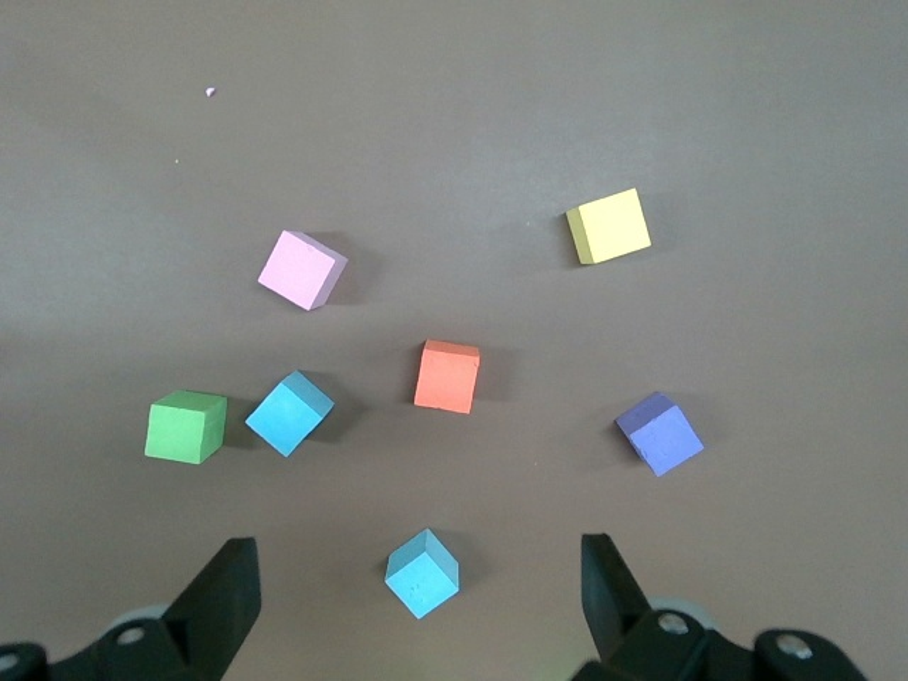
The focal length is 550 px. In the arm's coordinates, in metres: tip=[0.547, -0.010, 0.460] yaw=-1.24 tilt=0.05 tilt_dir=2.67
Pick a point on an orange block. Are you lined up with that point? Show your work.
Orange block: pixel (449, 368)
Going straight down, the gripper lands at: (457, 334)
Offset right in the picture ≈ -0.008 m
Offset up in the picture ≈ -0.026 m
Picture right, in the arm's axes = (cos(yaw), sin(yaw)) = (cos(-1.24), sin(-1.24)) = (0.325, -0.946)
Picture up, in the arm's axes = (-sin(yaw), cos(yaw)) = (0.946, 0.325)
Move = offset right · picture right + offset up · picture up = -0.008 · (0.325, -0.946) + (-0.026) · (0.946, 0.325) = (-0.027, -0.001) m
Target = tip + move = (0.547, -0.010) + (-0.027, -0.001) = (0.520, -0.011) m
Length of the move = √((-0.027)² + (-0.001)²) = 0.027 m
Lined up (within 0.02 m)? 0.027 ≥ 0.02, so no
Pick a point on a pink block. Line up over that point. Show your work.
Pink block: pixel (304, 268)
Going straight down, the gripper lands at: (457, 334)
Offset right in the picture ≈ -0.151 m
Offset up in the picture ≈ 0.077 m
Picture right, in the arm's axes = (cos(yaw), sin(yaw)) = (cos(-1.24), sin(-1.24)) = (0.325, -0.946)
Picture up, in the arm's axes = (-sin(yaw), cos(yaw)) = (0.946, 0.325)
Move = offset right · picture right + offset up · picture up = -0.151 · (0.325, -0.946) + 0.077 · (0.946, 0.325) = (0.024, 0.168) m
Target = tip + move = (0.547, -0.010) + (0.024, 0.168) = (0.571, 0.158) m
Length of the move = √(0.024² + 0.168²) = 0.170 m
Lined up before the move (within 0.02 m)? 0.170 ≥ 0.02, so no
